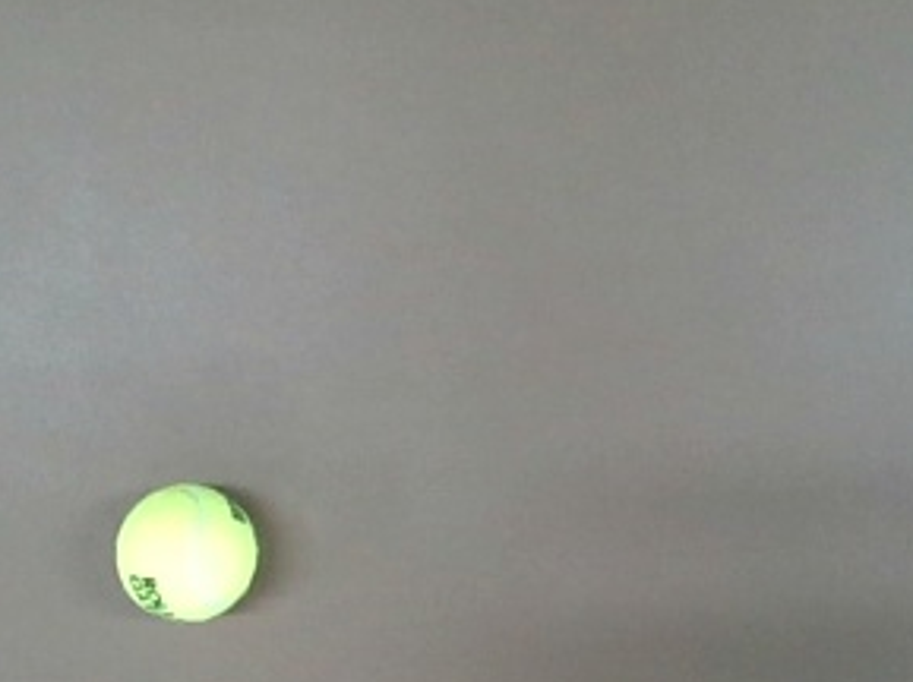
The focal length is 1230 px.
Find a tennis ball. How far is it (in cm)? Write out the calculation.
Pixel: (187, 550)
Edge pixels: (118, 552), (257, 552)
Span in the image = 257 - 118 = 139 px
True span: about 6.6 cm
Depth = focal length * true span / span in the image = 1230 * 6.6 / 139 = 58.4 cm
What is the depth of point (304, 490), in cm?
63.6
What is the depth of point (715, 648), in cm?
64.4
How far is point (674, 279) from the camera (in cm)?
62.6
